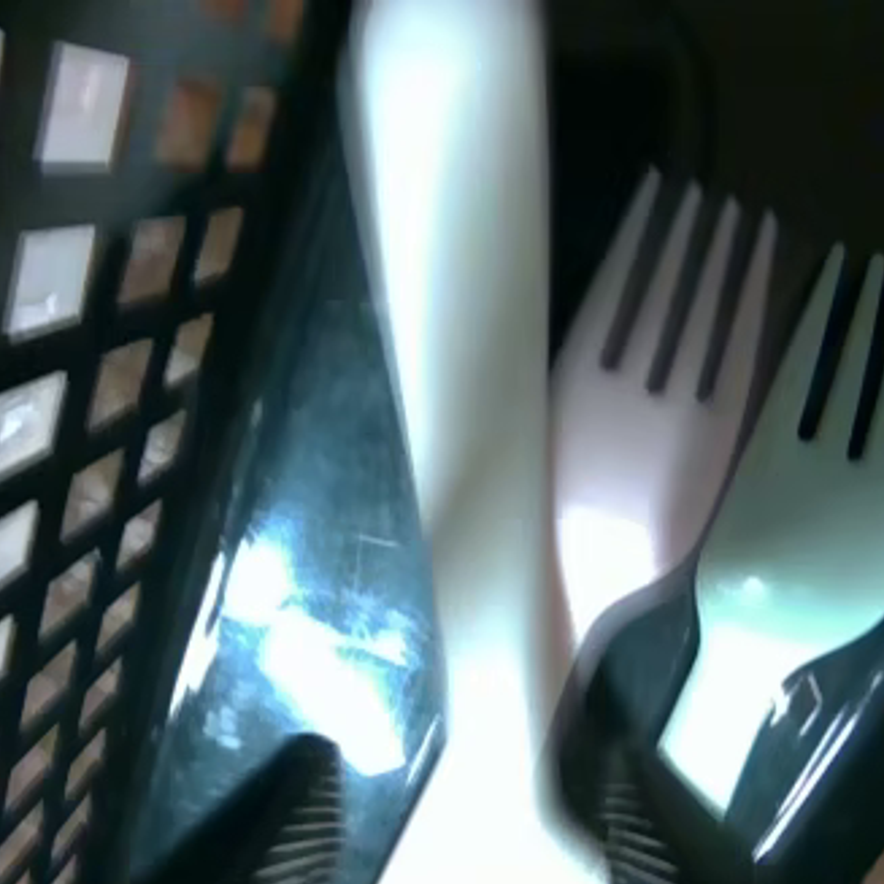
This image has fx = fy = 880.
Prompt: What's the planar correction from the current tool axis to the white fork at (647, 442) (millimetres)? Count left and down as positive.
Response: (-21, -32)

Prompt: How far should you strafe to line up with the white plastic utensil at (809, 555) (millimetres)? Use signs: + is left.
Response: -42

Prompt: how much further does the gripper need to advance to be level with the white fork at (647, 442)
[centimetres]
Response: 2.6

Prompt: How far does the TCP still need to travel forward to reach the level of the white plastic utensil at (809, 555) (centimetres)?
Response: 2.4

